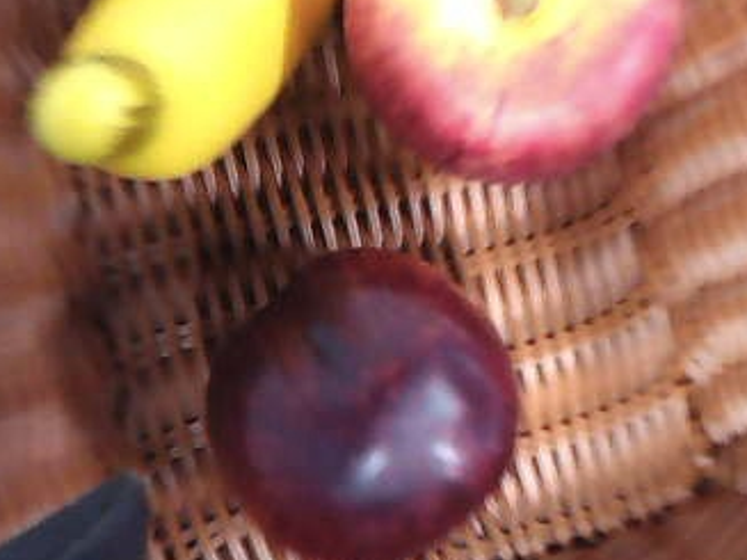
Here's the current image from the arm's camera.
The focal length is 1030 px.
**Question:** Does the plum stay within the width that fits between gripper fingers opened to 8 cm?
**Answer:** yes

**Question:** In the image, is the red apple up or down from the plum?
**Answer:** up

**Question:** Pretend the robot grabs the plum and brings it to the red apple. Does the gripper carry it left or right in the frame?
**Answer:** right

